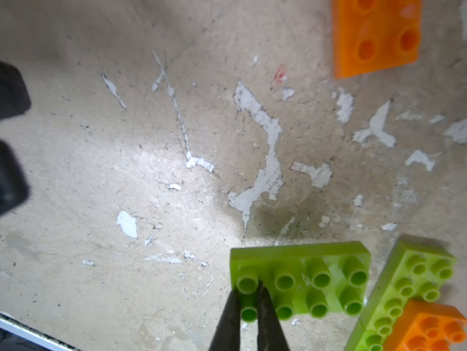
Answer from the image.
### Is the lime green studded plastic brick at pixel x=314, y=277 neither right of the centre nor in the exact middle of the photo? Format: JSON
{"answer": "no"}

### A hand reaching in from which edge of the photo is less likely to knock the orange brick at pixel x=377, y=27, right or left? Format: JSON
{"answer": "left"}

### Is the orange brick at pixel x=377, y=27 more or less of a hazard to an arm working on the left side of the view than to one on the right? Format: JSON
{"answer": "less"}

